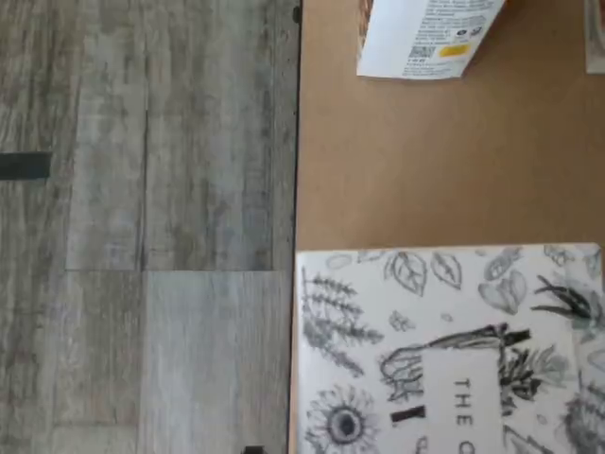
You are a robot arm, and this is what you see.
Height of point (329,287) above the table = 182 millimeters
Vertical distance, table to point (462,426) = 186 millimeters
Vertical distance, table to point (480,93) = 0 millimeters
